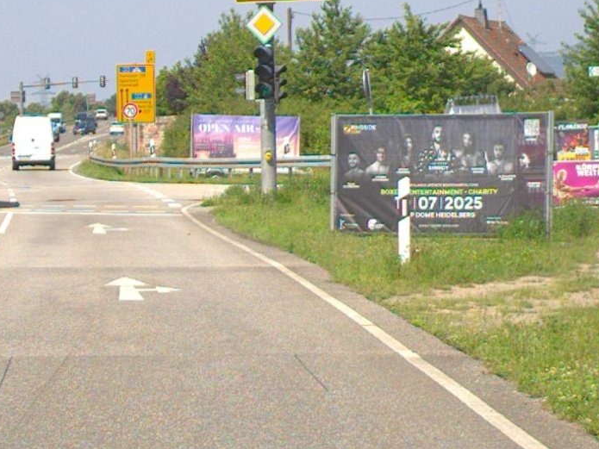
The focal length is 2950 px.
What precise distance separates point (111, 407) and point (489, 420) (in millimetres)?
2321

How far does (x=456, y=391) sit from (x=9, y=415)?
3.03 meters

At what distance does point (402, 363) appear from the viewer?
798 inches

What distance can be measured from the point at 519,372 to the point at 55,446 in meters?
5.30

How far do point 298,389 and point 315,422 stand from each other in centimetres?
230

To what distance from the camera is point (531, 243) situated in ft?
126

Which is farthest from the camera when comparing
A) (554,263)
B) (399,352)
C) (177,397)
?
(554,263)

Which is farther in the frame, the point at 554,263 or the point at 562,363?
the point at 554,263

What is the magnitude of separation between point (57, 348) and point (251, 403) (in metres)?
4.86

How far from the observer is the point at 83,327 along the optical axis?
24.3m

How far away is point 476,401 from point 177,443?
3.01 metres

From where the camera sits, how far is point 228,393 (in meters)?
18.0

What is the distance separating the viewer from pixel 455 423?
52.6 ft

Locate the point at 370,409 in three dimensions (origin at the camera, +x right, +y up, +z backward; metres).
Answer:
(0.40, -1.05, -16.85)

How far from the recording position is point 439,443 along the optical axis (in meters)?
14.9

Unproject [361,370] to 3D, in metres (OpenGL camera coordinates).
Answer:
(0.42, -0.97, -19.88)

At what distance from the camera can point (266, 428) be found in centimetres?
1577

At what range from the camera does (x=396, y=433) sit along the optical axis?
15.5 m

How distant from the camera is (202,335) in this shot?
2331 cm

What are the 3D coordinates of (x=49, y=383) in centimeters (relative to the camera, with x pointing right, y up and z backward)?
(-157, -100, -1859)

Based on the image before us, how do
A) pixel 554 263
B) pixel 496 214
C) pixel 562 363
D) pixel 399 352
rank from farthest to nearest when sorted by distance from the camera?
pixel 496 214 > pixel 554 263 > pixel 399 352 > pixel 562 363

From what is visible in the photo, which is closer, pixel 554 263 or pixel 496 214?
pixel 554 263
